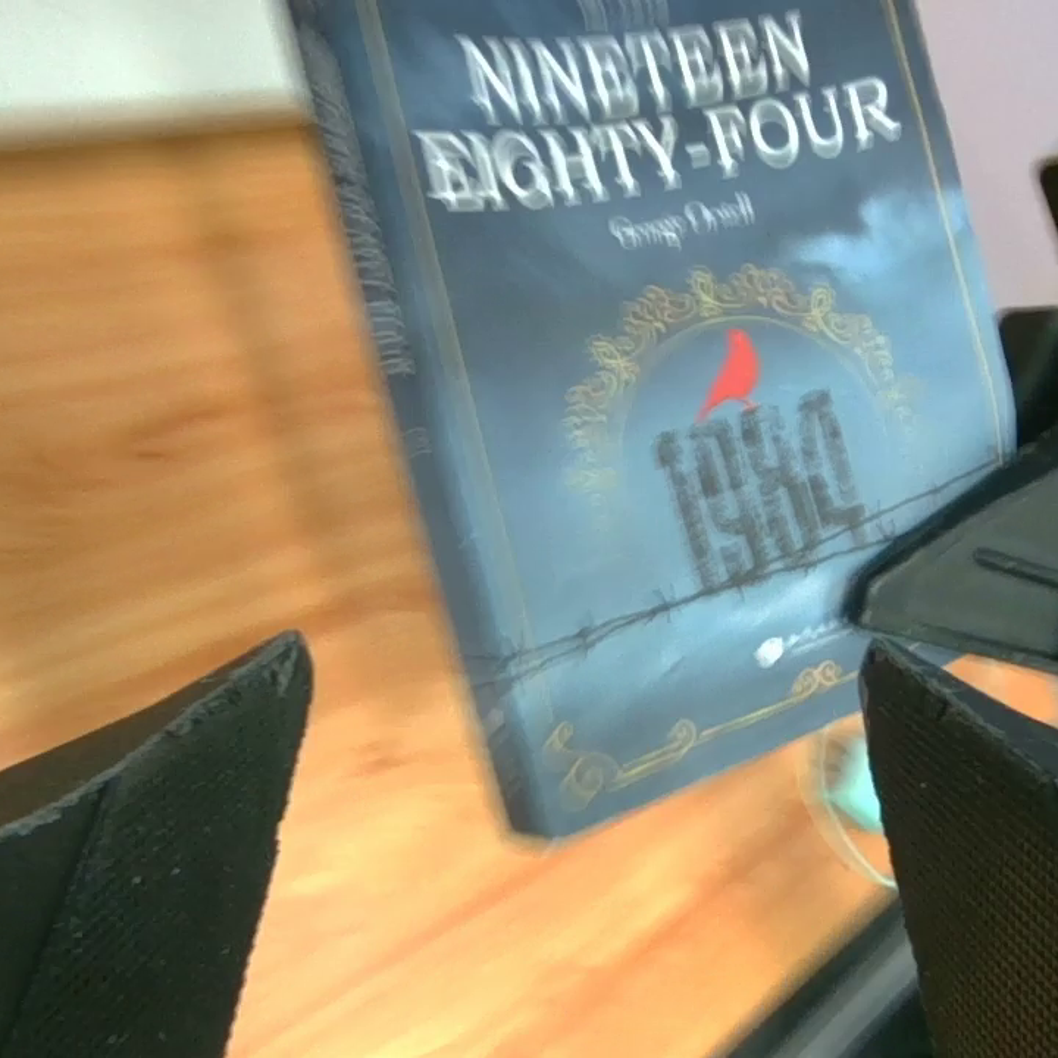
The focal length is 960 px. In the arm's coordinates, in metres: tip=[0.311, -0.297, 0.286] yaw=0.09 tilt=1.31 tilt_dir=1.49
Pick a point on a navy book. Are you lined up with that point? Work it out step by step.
Navy book: pixel (651, 203)
Going straight down, the gripper lands at: (196, 808)
Error right in the image: about 0.021 m
Error up in the image: about 0.106 m
Image right, in the arm's axes = (cos(yaw), sin(yaw)) = (cos(0.09), sin(0.09)) = (0.996, 0.090)
Image up, in the arm's axes = (-sin(yaw), cos(yaw)) = (-0.090, 0.996)
Move = error right * image right + error up * image up = 0.021 * (0.996, 0.090) + 0.106 * (-0.090, 0.996) = (0.011, 0.107) m
New position = tip + move = (0.311, -0.297) + (0.011, 0.107) = (0.322, -0.190) m
Distance to move = sqrt(0.011^2 + 0.107^2) = 0.108 m
Lined up (within 0.02 m)? 0.108 >= 0.02, so no
